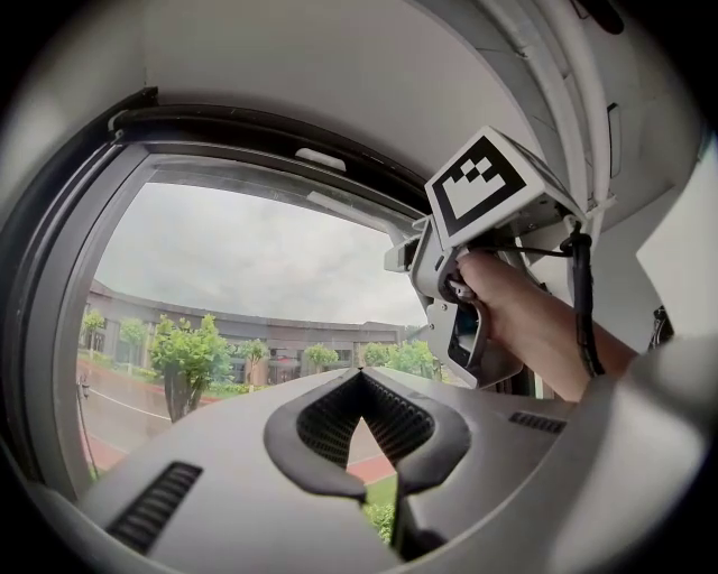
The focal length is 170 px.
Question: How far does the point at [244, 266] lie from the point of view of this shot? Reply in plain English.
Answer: Looking through the camera, the point at [244, 266] is about 241 mm away.

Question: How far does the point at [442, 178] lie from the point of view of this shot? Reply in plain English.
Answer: Looking through the camera, the point at [442, 178] is about 117 mm away.

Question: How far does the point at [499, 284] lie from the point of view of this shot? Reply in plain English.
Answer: Looking through the camera, the point at [499, 284] is about 109 mm away.

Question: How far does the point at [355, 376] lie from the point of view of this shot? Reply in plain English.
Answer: Looking through the camera, the point at [355, 376] is about 78 mm away.

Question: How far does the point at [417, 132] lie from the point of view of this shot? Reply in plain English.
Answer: Looking through the camera, the point at [417, 132] is about 292 mm away.

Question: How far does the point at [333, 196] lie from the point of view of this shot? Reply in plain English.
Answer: Looking through the camera, the point at [333, 196] is about 333 mm away.

